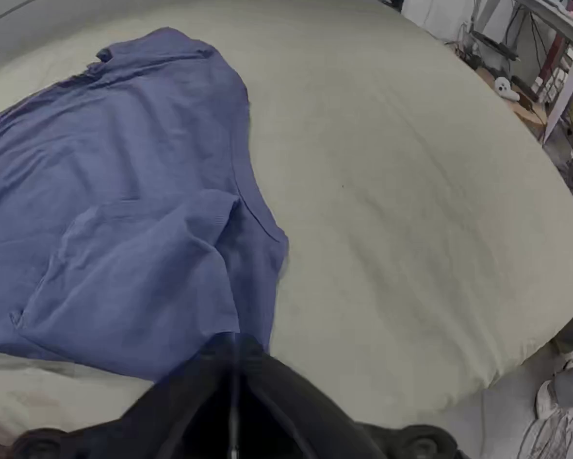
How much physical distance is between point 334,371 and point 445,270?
13.9 cm

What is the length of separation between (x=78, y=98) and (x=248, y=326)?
1.366 feet

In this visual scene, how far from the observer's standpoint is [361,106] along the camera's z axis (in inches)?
13.38

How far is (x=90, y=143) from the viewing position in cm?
26.6

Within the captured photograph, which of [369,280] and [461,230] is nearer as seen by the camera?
[369,280]

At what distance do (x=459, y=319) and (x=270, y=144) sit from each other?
25.3cm

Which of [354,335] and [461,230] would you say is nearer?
[354,335]

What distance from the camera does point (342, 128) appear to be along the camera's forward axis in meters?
0.312

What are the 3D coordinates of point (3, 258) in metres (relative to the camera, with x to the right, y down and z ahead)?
(-0.291, 0.035, 0.181)

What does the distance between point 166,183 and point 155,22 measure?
527 mm

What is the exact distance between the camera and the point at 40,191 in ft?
0.741

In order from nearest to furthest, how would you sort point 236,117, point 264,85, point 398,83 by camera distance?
point 236,117 < point 264,85 < point 398,83

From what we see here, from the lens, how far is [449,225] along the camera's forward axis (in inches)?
10.33

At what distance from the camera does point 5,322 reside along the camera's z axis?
14.9 cm

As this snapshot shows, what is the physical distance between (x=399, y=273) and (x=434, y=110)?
0.286m

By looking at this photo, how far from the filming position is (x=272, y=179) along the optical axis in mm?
264

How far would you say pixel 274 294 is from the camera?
0.207 meters

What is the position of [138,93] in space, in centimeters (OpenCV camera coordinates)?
(-20.0, -19.2, 31.6)

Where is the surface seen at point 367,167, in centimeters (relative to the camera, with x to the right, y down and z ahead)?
(8.8, -6.4, 28.5)

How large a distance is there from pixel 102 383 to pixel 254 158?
0.817ft

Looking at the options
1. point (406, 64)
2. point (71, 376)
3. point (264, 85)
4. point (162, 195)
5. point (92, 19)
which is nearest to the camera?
point (71, 376)

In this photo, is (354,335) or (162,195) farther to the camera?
(162,195)

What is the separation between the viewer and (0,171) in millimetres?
231
